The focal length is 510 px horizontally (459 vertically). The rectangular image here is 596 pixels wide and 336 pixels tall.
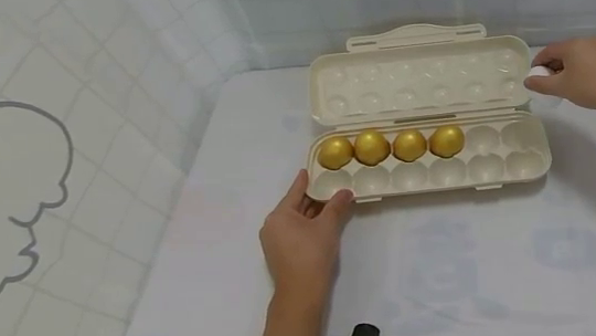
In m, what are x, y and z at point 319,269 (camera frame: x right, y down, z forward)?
(0.025, 0.111, 0.555)

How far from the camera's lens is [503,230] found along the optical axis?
575 millimetres

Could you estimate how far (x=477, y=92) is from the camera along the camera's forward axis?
66.3cm

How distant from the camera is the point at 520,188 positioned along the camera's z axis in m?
0.598

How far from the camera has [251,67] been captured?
2.850ft

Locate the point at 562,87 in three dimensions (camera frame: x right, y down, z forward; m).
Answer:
(0.270, -0.088, 0.485)

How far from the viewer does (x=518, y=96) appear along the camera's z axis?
2.086 feet

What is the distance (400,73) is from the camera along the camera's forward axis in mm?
684

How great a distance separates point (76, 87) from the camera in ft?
2.017

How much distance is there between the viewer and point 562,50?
49.1 cm

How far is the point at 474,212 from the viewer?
0.603 metres
